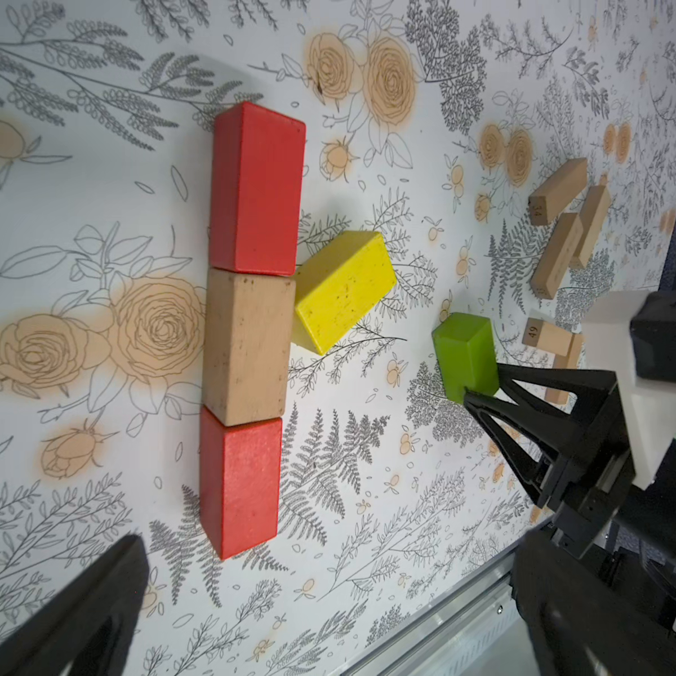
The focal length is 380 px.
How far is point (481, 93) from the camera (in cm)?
25.7
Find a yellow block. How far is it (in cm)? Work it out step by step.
Position in the image: (344, 280)
Edge pixels: (308, 259), (364, 316)
Span in pixels = sqrt((364 - 308)**2 + (316 - 259)**2) = 80 px
Physical span ~ 3.9 cm
Distance from the camera = focal length * physical span / span in pixels = 380 * 3.9 / 80 = 18.5 cm
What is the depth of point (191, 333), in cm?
17.1
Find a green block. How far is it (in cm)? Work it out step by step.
Position in the image: (461, 336)
Edge pixels: (438, 363), (494, 350)
Span in pixels = sqrt((494 - 438)**2 + (363 - 350)**2) = 57 px
Physical span ~ 4.0 cm
Distance from the camera = focal length * physical span / span in pixels = 380 * 4.0 / 57 = 26.7 cm
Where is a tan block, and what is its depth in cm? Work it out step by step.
Position in the image: (250, 301)
Edge pixels: (240, 424), (252, 274)
Span in pixels = sqrt((252 - 240)**2 + (424 - 274)**2) = 150 px
Physical span ~ 5.9 cm
Distance from the camera = focal length * physical span / span in pixels = 380 * 5.9 / 150 = 14.9 cm
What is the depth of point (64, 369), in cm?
14.5
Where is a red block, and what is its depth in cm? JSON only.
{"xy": [258, 163], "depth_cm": 14.5}
